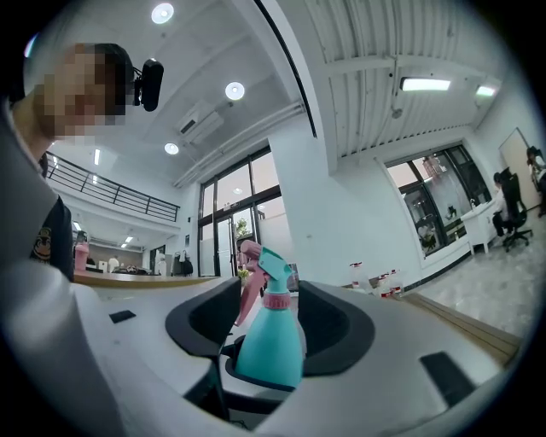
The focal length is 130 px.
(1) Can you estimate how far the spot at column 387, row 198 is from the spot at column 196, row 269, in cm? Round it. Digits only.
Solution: 524
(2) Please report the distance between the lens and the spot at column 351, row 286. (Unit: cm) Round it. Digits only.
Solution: 175
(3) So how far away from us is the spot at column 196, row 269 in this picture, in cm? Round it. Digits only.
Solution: 363
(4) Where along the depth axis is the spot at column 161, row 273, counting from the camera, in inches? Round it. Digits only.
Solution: 36
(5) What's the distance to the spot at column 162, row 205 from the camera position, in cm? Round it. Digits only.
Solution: 393
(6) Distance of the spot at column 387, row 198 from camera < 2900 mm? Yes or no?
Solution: Yes
